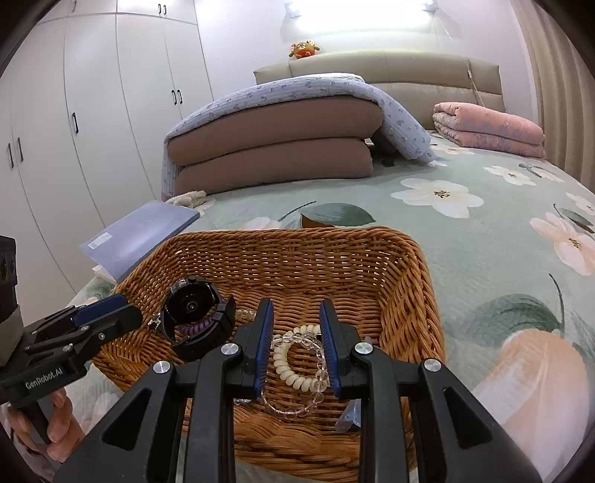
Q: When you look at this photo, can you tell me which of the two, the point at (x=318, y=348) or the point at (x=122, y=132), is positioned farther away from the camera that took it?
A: The point at (x=122, y=132).
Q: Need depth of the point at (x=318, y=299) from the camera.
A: 20.8 cm.
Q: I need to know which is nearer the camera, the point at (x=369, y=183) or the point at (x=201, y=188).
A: The point at (x=369, y=183).
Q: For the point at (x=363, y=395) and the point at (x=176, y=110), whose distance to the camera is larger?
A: The point at (x=176, y=110).
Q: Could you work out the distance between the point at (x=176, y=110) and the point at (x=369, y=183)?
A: 158.4 cm.
